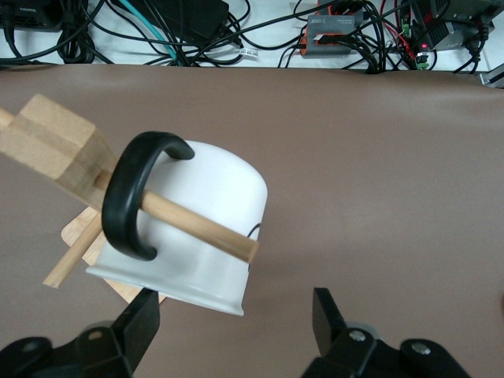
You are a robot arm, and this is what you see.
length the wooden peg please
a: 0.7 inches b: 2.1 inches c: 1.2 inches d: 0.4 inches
b
